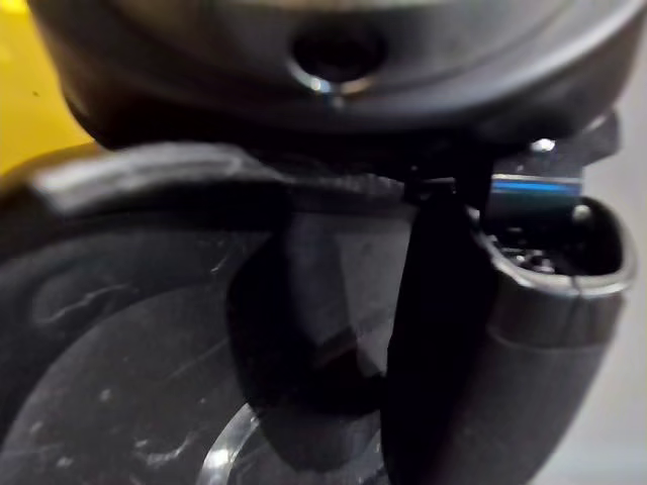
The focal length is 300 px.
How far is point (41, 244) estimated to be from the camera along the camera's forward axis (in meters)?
0.042

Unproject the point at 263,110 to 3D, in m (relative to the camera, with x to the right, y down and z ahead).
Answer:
(-0.011, -0.022, 0.044)

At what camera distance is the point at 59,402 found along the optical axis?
0.157ft

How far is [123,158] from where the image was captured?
0.044 metres

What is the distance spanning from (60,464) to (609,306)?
0.290 ft

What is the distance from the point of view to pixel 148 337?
54 millimetres

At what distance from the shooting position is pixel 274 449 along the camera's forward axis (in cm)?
7.5

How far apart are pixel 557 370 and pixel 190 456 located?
0.070 meters

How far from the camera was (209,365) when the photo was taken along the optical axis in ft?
0.202

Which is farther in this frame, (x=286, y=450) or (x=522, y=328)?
(x=286, y=450)

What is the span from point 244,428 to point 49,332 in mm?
44

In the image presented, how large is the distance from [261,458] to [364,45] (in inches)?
3.41

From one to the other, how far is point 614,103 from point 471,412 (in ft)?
0.209

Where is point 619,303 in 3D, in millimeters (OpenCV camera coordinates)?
(39, 6, 42)

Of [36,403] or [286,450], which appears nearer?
[36,403]

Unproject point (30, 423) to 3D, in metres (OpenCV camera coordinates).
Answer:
(-0.048, 0.026, 0.046)

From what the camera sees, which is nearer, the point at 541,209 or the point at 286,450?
the point at 541,209

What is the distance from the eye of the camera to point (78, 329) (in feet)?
0.159

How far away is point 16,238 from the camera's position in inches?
1.57

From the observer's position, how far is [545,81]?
0.045 m
